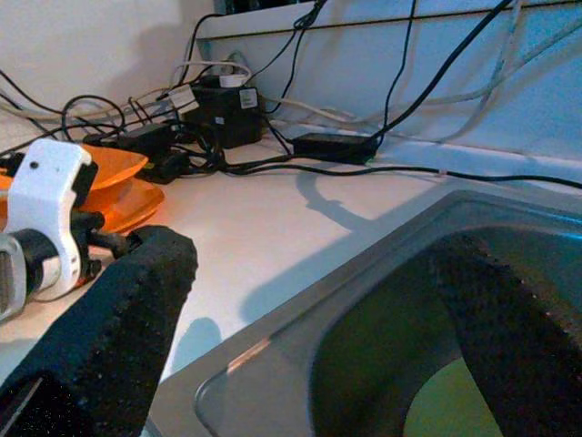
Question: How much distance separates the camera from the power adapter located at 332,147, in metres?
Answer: Approximately 0.558 m.

